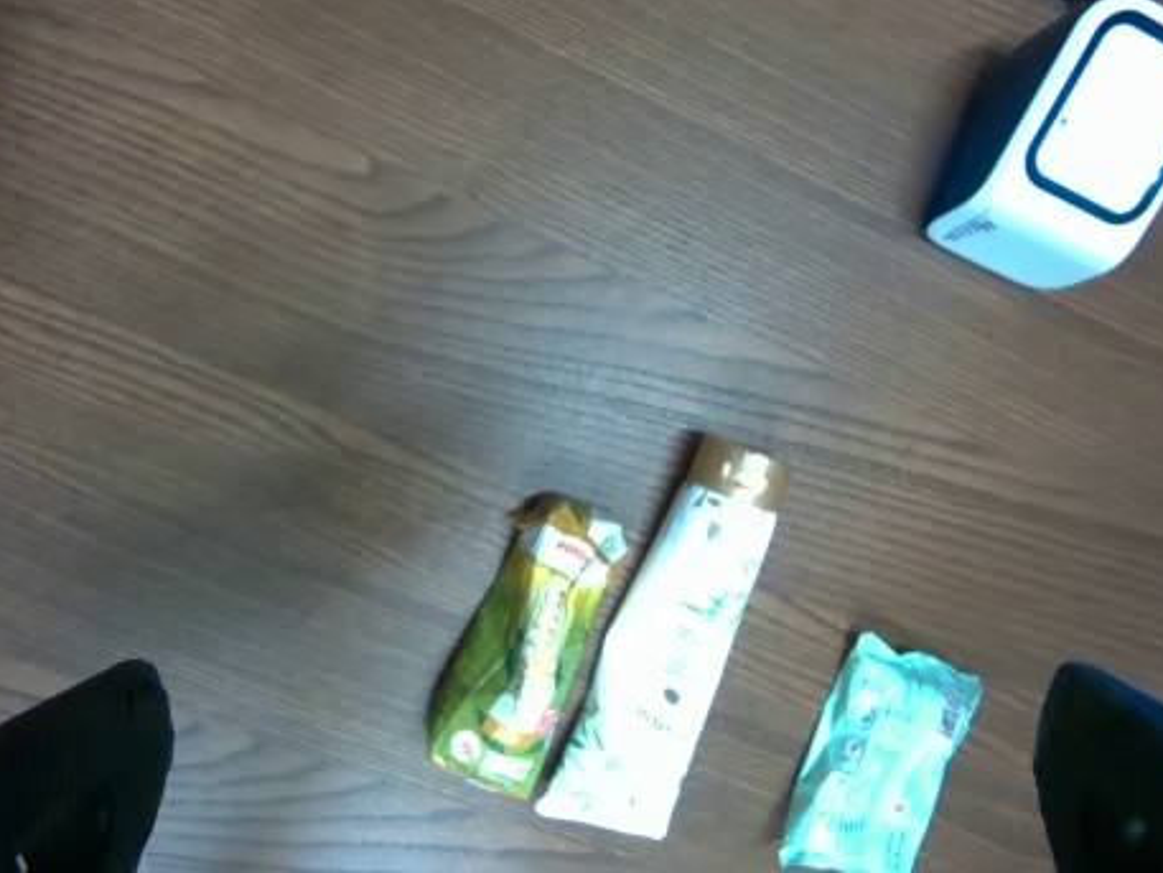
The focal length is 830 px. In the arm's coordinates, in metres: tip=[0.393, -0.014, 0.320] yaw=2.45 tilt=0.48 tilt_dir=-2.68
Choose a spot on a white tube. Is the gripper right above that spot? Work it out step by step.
White tube: at (617, 785)
Where the gripper would land: (449, 472)
Error right in the picture ≈ 0.083 m
Error up in the picture ≈ -0.156 m
Picture right, in the arm's axes = (cos(yaw), sin(yaw)) = (cos(2.45), sin(2.45)) = (-0.770, 0.638)
Picture up, in the arm's axes = (-sin(yaw), cos(yaw)) = (-0.638, -0.770)
Move = error right * picture right + error up * picture up = 0.083 * (-0.770, 0.638) + (-0.156) * (-0.638, -0.770) = (0.036, 0.173) m
New position = tip + move = (0.393, -0.014) + (0.036, 0.173) = (0.429, 0.159) m
Distance to move = sqrt(0.036^2 + 0.173^2) = 0.177 m
Lined up (within 0.02 m)? 0.177 >= 0.02, so no
